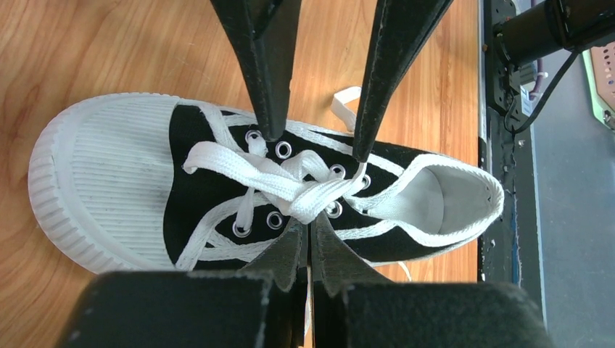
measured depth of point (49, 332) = 13.5 cm
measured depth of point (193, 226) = 13.4 cm
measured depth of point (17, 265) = 13.3 cm
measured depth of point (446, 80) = 34.3 cm
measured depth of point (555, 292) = 39.2 cm
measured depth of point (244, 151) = 14.6 cm
